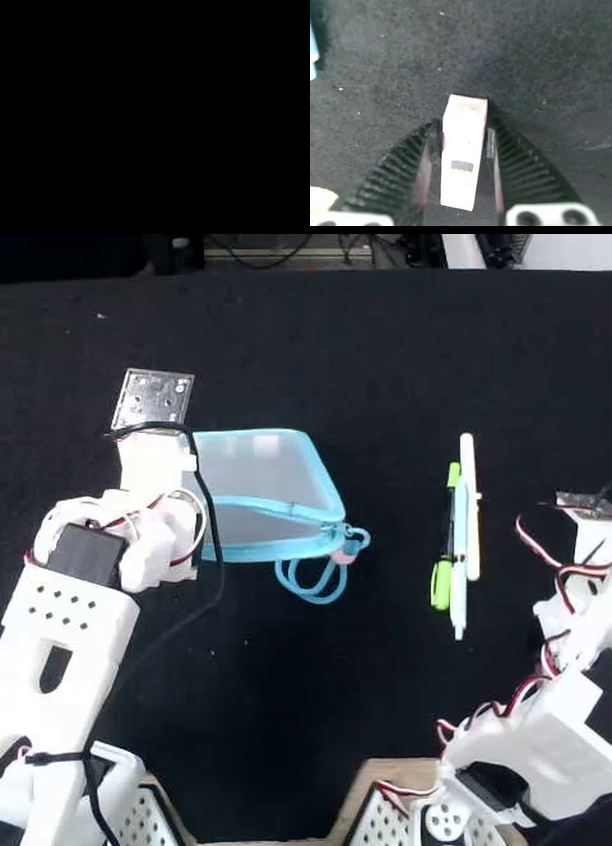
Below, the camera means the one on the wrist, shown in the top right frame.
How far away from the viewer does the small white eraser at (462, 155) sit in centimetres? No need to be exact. 12
